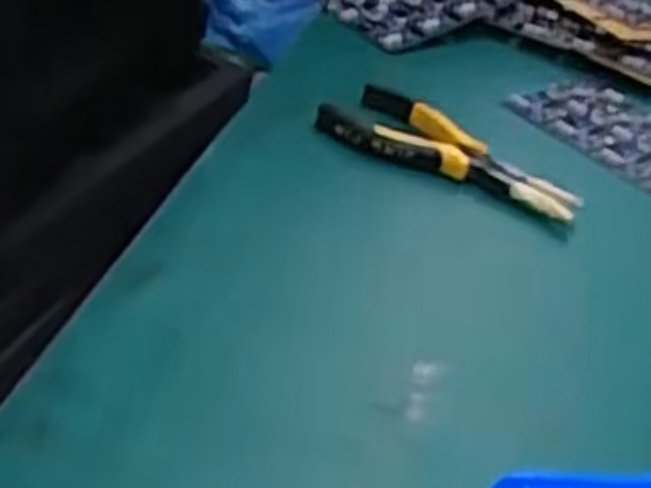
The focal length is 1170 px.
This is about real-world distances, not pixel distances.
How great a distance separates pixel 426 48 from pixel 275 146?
186 millimetres

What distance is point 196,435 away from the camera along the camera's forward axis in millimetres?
465

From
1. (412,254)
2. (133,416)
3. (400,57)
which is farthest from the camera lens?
(400,57)

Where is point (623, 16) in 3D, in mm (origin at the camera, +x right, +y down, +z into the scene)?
(226, -172, 882)

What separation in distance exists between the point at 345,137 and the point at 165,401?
246 mm

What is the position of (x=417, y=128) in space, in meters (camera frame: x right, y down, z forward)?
(0.055, -0.069, 0.697)

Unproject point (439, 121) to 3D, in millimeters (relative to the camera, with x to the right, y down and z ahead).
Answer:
(67, -73, 693)

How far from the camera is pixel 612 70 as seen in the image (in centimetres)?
84.5

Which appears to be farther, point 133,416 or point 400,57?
point 400,57

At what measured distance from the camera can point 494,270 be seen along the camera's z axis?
0.62 m

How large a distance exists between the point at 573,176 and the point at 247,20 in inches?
17.35

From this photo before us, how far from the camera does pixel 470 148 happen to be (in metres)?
0.68

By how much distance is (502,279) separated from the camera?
619 millimetres

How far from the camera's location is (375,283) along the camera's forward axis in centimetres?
58.6

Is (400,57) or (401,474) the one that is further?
(400,57)

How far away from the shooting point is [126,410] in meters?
0.47

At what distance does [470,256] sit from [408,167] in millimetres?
73

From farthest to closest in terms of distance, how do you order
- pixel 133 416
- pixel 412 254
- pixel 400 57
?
pixel 400 57 → pixel 412 254 → pixel 133 416

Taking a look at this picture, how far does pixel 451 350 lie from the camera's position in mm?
545

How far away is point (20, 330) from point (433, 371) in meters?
0.20

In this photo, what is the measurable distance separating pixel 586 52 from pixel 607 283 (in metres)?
0.27

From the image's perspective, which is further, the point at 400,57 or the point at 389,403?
the point at 400,57

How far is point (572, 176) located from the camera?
28.64 inches
